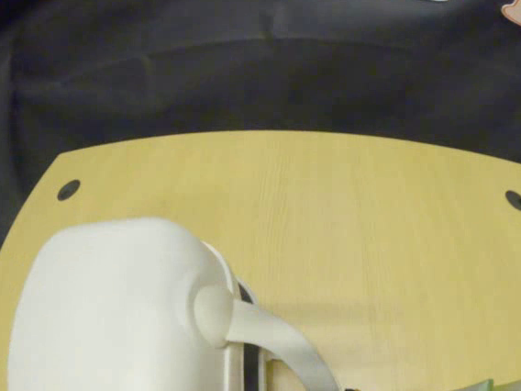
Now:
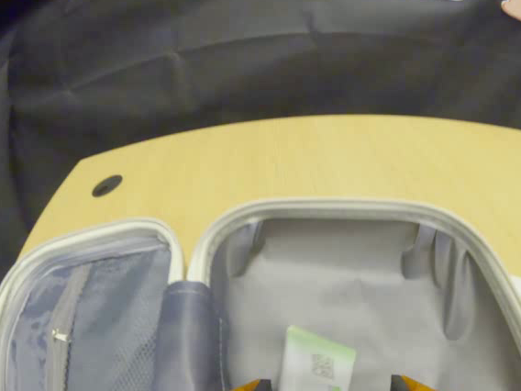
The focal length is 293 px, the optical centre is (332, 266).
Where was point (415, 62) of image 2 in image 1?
[382, 73]
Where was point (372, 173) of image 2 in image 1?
[261, 208]
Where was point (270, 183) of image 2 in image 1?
[169, 213]
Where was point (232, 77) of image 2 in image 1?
[194, 82]
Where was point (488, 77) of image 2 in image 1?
[468, 94]
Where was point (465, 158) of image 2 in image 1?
[382, 192]
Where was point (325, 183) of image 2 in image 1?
[211, 218]
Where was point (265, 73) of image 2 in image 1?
[224, 79]
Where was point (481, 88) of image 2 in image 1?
[456, 105]
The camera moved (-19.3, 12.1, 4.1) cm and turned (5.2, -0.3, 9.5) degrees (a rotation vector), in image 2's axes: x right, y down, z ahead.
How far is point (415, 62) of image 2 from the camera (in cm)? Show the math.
Match in image 1: (382, 73)
Lens distortion: too large to triangulate
Estimated depth ≈ 61.4 cm
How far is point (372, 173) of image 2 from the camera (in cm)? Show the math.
Match in image 1: (261, 208)
Lens distortion: too large to triangulate
Estimated depth ≈ 44.0 cm
